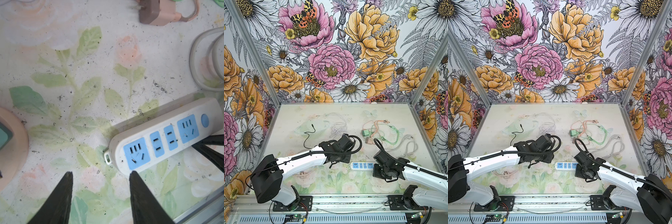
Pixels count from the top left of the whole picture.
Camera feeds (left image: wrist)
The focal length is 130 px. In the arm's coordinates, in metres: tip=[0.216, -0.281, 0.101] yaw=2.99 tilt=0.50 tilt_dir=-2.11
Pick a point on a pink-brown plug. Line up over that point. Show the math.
Pink-brown plug: pixel (158, 13)
Spot straight below the gripper: (90, 144)
Offset right in the picture ~ 0.097 m
Offset up in the picture ~ 0.179 m
Picture right, in the arm's axes = (cos(yaw), sin(yaw)) = (cos(2.99), sin(2.99)) = (-0.989, 0.151)
Picture up, in the arm's axes = (-sin(yaw), cos(yaw)) = (-0.151, -0.989)
Move = offset right * picture right + offset up * picture up = 0.097 * (-0.989, 0.151) + 0.179 * (-0.151, -0.989) = (-0.123, -0.162) m
New position = tip + move = (0.216, -0.281) + (-0.123, -0.162) = (0.093, -0.443) m
Distance to move = sqrt((-0.123)**2 + (-0.162)**2) = 0.203 m
Lined up before the move (within 0.02 m)? 0.203 >= 0.02, so no
